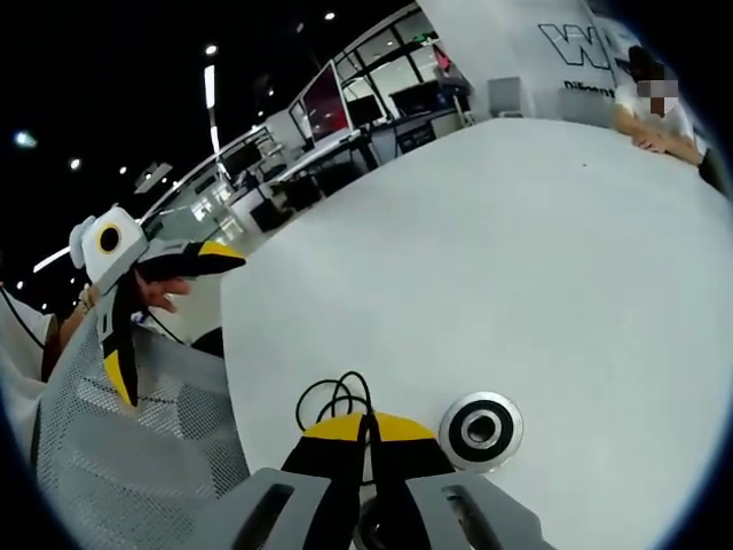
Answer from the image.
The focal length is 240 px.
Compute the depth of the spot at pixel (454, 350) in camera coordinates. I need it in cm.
I'd estimate 14.9 cm.
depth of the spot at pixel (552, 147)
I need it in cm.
About 33.3 cm from the camera.
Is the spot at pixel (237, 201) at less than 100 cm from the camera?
No.
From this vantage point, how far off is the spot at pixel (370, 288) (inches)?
It's 9.0 in away.
